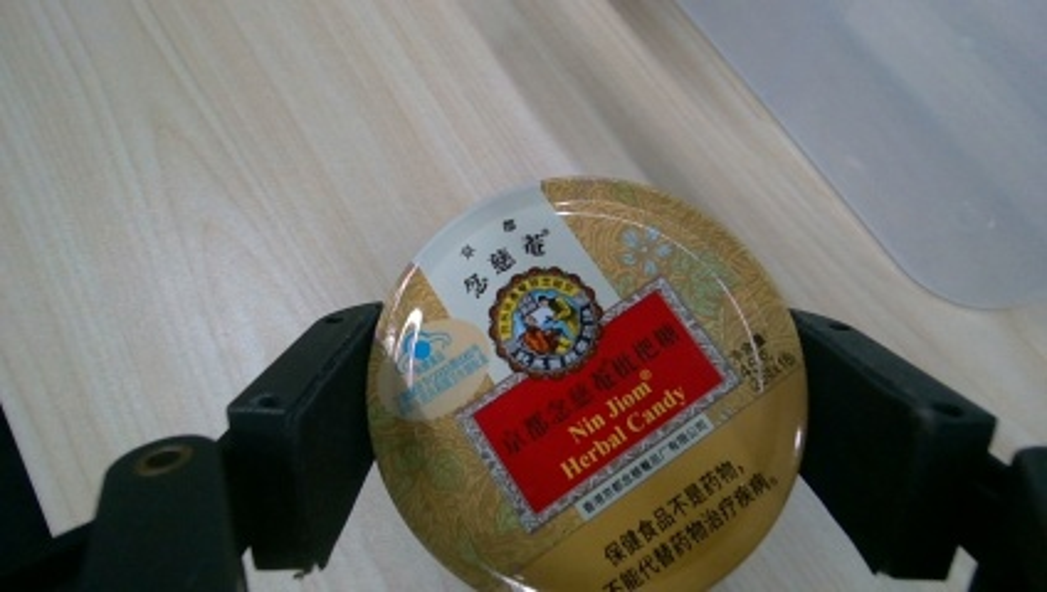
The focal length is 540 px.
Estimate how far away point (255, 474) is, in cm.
6.3
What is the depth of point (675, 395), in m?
0.071
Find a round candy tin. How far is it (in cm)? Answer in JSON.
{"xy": [586, 395], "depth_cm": 7.1}
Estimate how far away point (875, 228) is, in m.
0.158
